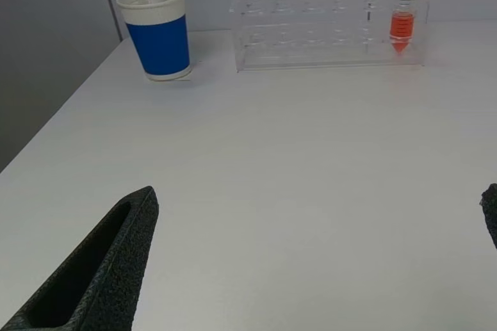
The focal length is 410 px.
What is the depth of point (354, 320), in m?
0.250
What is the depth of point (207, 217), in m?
0.326
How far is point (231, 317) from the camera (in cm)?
25.6
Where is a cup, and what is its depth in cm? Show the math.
Location: (152, 12)
Edge pixels: (131, 37), (186, 32)
Span in the image = √((186 - 131)² + (37 - 32)²) = 55 px
True span ≈ 6.5 cm
Distance = focal length · true span / span in the image = 410 · 6.5 / 55 = 48.5 cm
